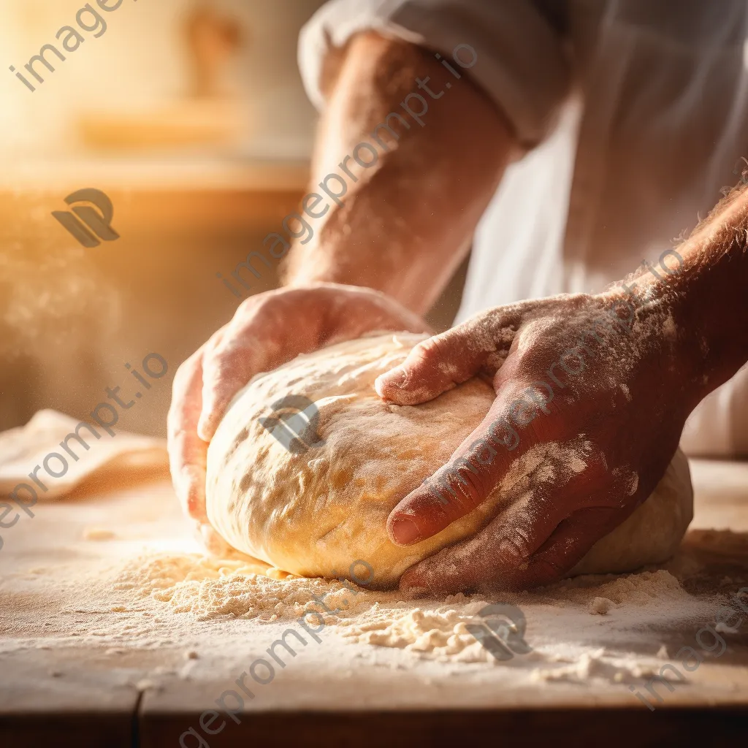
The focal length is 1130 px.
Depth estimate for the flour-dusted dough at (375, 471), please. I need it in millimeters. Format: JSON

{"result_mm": 579}

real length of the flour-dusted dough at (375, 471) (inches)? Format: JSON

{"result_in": 10.2}

